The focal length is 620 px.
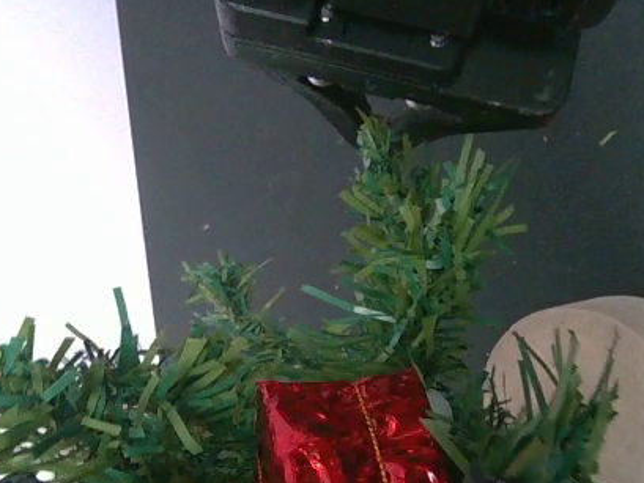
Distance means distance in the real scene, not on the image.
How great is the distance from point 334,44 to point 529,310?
0.27 meters

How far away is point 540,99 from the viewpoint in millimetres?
115

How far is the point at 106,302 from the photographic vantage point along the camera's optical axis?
0.67 m

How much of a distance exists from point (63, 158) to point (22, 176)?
0.05 meters

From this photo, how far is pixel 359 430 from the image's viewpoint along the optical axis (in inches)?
4.50

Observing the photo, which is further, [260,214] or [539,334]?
[260,214]

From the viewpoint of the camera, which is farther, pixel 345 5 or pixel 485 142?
pixel 485 142

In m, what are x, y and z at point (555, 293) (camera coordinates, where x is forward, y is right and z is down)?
(0.338, 0.122, 0.028)

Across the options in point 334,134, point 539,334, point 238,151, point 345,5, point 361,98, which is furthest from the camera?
point 238,151

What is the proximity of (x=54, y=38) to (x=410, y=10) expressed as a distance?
674mm

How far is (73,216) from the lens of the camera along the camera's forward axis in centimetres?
66.0

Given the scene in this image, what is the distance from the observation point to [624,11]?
12.18 inches

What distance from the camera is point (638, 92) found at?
12.03 inches

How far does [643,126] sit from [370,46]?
238 mm

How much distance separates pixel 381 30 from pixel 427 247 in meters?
0.06

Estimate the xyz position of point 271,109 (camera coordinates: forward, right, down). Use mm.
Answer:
(512, -42, -107)

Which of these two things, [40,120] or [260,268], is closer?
[260,268]

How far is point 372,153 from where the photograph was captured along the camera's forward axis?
0.550ft

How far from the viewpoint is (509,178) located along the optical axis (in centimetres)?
32.7

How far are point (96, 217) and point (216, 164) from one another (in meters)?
0.19

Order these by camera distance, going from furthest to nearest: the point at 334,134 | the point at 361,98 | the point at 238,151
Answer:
the point at 238,151
the point at 334,134
the point at 361,98

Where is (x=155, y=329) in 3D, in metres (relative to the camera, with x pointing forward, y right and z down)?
(0.702, -0.195, 0.103)

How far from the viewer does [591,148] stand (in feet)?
1.06
